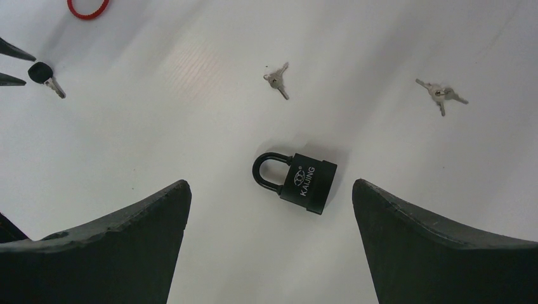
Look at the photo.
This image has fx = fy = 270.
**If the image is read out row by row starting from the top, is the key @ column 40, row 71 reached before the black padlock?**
Yes.

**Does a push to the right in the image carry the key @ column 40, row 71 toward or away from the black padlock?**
Toward.

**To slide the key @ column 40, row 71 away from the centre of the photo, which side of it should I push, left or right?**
Right.

